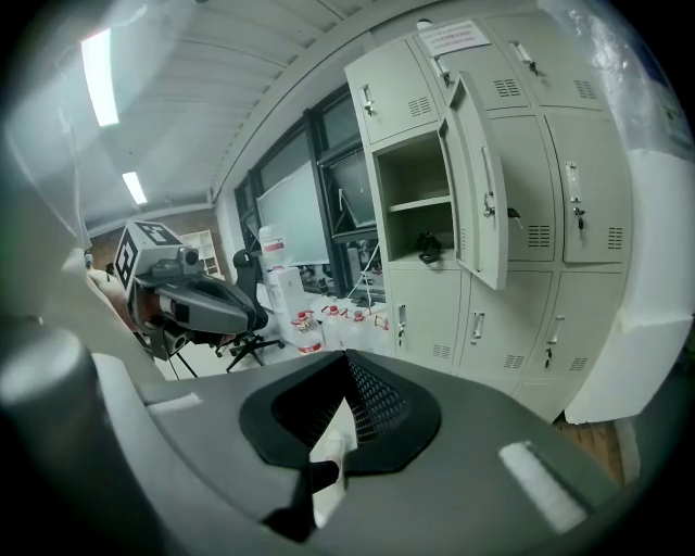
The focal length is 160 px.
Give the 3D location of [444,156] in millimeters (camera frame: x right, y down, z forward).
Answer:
(290, -352, 387)

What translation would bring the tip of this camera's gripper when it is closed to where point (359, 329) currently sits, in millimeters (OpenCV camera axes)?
(92, 336, 1011)

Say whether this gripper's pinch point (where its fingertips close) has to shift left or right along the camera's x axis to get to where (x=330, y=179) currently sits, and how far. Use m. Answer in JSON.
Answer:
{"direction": "left", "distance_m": 0.181}

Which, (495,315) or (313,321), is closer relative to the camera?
(495,315)

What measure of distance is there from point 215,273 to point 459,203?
4.940 metres

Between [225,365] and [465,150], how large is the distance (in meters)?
2.400

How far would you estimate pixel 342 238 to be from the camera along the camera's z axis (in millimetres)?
1652

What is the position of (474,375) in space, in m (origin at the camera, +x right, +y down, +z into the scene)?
(0.520, 0.417, 0.514)

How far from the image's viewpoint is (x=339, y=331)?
1261mm

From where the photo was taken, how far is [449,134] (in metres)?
0.327

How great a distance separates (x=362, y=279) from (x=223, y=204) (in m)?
3.836

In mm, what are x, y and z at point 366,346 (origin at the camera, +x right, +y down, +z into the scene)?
(133, 520, 1112)

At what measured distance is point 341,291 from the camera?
1.861 m

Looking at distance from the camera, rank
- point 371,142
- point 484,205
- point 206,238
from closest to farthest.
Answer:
1. point 484,205
2. point 371,142
3. point 206,238

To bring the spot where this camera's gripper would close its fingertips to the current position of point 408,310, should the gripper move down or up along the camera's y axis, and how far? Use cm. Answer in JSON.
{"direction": "down", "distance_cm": 9.0}

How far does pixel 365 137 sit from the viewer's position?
51.2 cm

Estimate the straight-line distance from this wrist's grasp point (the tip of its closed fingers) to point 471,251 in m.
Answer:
0.408

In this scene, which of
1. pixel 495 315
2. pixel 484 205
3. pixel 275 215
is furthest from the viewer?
pixel 275 215

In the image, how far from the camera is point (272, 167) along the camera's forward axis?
7.387 ft

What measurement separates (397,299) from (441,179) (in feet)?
2.175

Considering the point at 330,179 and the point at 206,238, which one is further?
the point at 206,238

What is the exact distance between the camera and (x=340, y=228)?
69.73 inches

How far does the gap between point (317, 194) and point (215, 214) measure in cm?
390.5

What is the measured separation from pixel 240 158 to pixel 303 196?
5.500 ft

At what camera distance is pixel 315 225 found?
1912 mm

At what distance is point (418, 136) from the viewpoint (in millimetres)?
411

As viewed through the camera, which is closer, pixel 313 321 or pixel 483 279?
pixel 483 279
